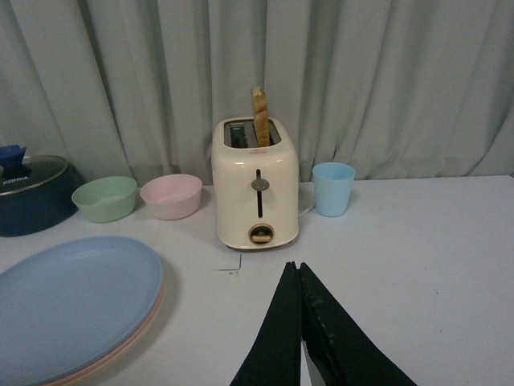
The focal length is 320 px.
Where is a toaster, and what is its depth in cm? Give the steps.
Position in the image: (254, 177)
Edge pixels: (213, 186), (298, 179)
Size in the image = √((298 − 213)² + (186 − 179)²) = 85 px
Actual size ≈ 12.6 cm
Distance from the camera = focal length × actual size / size in the image = 320 × 12.6 / 85 = 47.4 cm
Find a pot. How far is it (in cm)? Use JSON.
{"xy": [38, 186], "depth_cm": 55.0}
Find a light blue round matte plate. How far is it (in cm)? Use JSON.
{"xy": [77, 297], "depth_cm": 43.1}
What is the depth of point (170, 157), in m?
0.659
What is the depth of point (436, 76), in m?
0.579
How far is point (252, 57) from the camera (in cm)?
55.9
